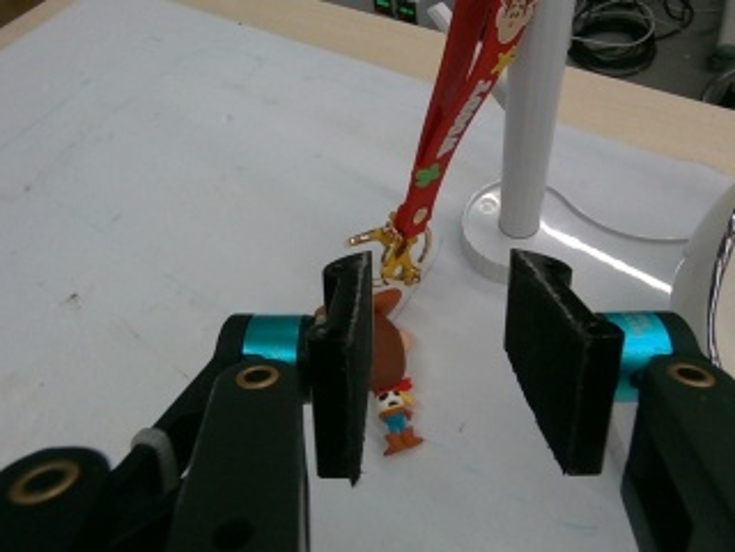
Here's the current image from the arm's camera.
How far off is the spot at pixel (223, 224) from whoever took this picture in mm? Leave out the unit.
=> 300
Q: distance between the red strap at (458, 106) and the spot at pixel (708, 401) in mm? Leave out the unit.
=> 123
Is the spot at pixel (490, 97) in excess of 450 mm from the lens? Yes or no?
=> No
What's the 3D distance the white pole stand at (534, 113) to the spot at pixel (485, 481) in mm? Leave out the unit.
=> 145
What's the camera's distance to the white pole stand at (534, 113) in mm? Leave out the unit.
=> 185
